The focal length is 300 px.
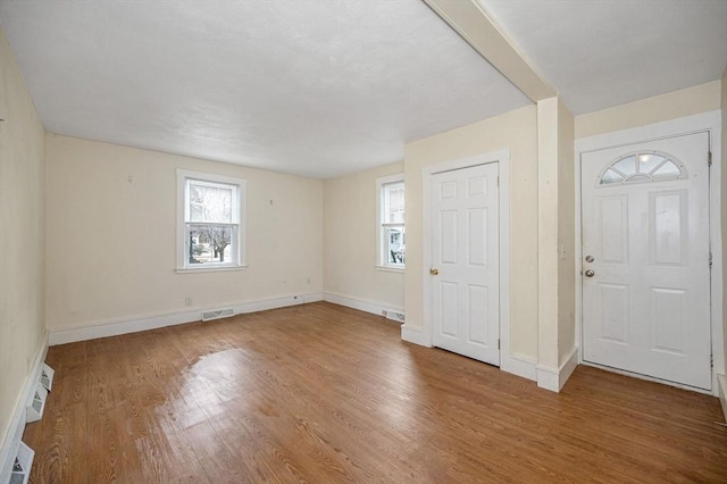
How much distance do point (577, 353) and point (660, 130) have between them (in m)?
2.23

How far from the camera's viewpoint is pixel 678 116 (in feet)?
8.56

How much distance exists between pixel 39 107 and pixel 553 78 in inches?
184

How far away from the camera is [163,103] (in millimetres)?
2865

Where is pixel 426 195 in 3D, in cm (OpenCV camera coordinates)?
(77, -56, 372)

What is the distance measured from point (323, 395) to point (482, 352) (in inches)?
68.7

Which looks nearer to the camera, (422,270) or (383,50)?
(383,50)

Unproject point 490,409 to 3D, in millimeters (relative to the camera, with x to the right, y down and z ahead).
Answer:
(977, 1292, 2348)

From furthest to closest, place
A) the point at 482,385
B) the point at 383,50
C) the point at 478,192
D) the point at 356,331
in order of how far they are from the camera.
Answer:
the point at 356,331, the point at 478,192, the point at 482,385, the point at 383,50

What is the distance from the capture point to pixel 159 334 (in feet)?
13.5

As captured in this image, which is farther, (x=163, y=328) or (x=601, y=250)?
(x=163, y=328)

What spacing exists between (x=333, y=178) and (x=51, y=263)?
438 centimetres

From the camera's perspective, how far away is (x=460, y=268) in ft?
11.3

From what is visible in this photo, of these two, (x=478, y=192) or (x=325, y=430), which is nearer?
(x=325, y=430)

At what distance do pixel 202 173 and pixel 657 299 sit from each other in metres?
5.84

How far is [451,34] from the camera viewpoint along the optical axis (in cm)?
192

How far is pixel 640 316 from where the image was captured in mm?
2840

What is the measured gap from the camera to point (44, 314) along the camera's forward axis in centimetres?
357

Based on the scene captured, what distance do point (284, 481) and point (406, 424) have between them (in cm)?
88

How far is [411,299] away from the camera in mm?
3906

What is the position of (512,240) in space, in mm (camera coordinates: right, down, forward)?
(1482, -17, 3020)

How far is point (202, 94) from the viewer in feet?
8.81

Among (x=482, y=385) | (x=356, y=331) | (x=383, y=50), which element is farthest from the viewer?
(x=356, y=331)
